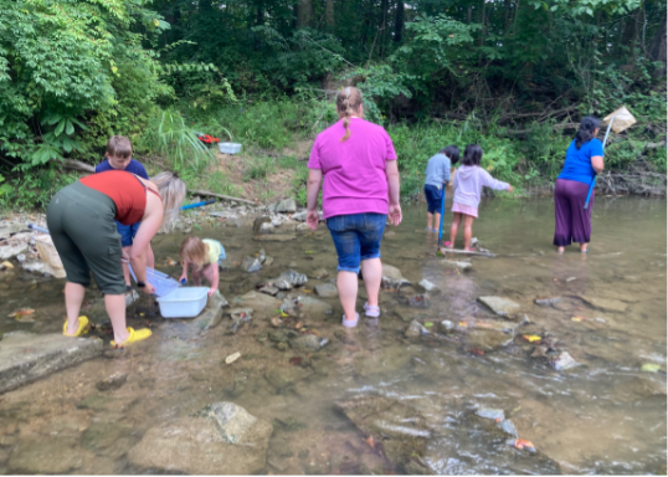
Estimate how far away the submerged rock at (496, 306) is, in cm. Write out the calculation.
Edge pixels: (478, 296), (518, 312)
True size ~ 38.6 cm
Size in pixels = sqrt((518 - 478)**2 + (312 - 296)**2) = 43 px
Focal length ~ 460 px
Depth = focal length * true size / size in pixels = 460 * 38.6 / 43 = 412.9 cm
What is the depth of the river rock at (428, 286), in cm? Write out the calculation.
Edge pixels: (420, 280), (437, 291)
True size ~ 20.9 cm
Size in pixels = sqrt((437 - 420)**2 + (291 - 280)**2) = 20 px
Depth = focal length * true size / size in pixels = 460 * 20.9 / 20 = 480.7 cm
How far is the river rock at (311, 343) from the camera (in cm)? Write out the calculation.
Edge pixels: (290, 344), (329, 340)
True size ~ 29.0 cm
Size in pixels = sqrt((329 - 290)**2 + (344 - 340)**2) = 39 px
Depth = focal length * true size / size in pixels = 460 * 29.0 / 39 = 342.1 cm
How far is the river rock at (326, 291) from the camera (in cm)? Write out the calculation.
Edge pixels: (314, 290), (337, 290)
True size ~ 23.1 cm
Size in pixels = 337 - 314 = 23 px
Depth = focal length * true size / size in pixels = 460 * 23.1 / 23 = 462.0 cm
